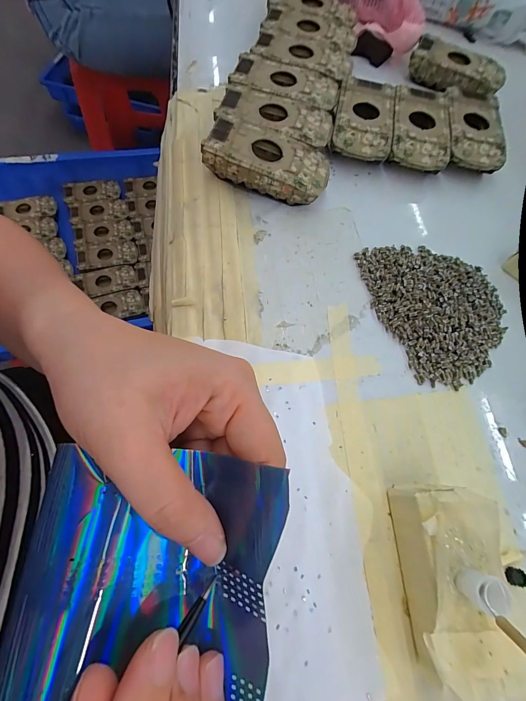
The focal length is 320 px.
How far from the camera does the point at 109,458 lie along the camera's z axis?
11.4cm

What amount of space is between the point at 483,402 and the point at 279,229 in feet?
0.63

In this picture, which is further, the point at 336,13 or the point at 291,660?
the point at 336,13

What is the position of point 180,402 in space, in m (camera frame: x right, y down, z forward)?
(-0.033, 0.021, 0.130)

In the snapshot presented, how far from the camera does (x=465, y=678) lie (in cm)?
13.1

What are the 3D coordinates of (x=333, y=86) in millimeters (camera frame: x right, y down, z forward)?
(67, -248, 304)

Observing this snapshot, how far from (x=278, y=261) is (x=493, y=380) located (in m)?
0.17

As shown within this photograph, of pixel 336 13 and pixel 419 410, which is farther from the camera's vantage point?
pixel 336 13

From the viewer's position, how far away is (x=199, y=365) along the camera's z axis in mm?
132

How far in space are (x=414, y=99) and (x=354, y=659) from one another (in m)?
0.42

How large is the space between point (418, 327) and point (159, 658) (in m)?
0.22

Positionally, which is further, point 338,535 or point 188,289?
point 188,289

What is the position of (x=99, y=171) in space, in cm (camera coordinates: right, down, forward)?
(-30.8, -33.7, 60.7)

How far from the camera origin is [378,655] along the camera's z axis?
0.517 feet

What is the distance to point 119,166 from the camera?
0.61 meters

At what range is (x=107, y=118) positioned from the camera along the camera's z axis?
1279 mm

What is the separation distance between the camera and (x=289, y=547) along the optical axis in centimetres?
17.2

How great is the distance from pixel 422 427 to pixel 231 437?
0.13 meters

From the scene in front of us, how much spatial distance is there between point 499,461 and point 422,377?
6.7 centimetres

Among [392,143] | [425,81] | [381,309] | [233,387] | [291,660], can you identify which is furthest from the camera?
[425,81]

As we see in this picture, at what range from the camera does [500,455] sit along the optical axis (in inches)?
7.94

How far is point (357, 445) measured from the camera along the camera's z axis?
197 mm

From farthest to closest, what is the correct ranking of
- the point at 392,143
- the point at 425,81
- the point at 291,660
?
the point at 425,81 > the point at 392,143 > the point at 291,660
